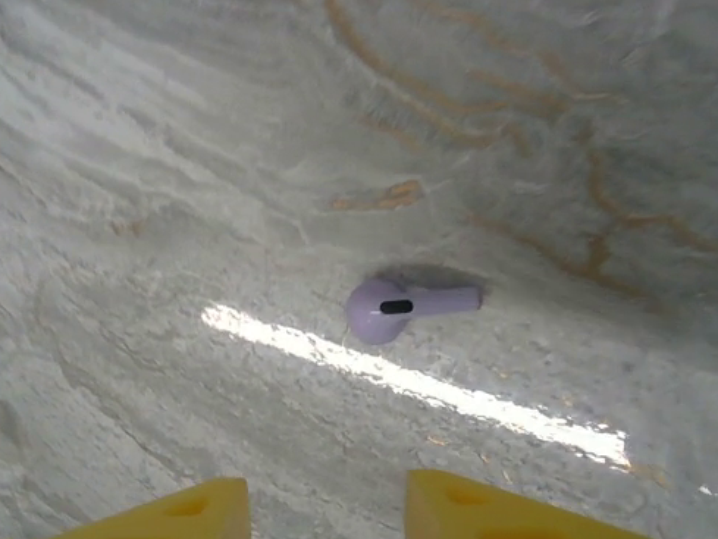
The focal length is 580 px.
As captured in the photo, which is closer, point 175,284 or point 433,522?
point 433,522

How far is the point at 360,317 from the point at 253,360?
4.3 centimetres

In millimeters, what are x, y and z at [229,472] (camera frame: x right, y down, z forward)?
(-41, 64, 176)

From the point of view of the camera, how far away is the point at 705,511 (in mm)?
131

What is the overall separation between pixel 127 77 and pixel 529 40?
0.108 metres

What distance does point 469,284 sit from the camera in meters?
0.141

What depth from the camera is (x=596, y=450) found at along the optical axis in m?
0.139

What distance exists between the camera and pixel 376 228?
14.6 cm

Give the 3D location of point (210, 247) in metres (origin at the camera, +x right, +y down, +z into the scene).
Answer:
(-0.043, -0.006, 0.163)

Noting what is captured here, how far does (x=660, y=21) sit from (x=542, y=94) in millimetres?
25

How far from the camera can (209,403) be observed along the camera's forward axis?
174 millimetres

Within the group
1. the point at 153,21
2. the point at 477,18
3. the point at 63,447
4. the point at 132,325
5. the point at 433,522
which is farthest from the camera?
the point at 63,447

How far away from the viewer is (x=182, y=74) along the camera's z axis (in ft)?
0.507

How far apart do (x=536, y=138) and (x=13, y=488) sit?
23.1 cm

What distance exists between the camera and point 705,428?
5.02 inches

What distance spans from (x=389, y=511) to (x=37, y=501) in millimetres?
149

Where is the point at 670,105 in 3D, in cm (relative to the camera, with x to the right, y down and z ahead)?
(6.3, -3.3, 12.0)

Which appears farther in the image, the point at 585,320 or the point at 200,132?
the point at 200,132

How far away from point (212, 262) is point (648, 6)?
0.121m

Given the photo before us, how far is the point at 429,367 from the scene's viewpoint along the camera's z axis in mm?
148

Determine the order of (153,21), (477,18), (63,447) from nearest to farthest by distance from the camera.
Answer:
(477,18), (153,21), (63,447)

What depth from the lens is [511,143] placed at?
13.1cm

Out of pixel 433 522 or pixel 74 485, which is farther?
pixel 74 485
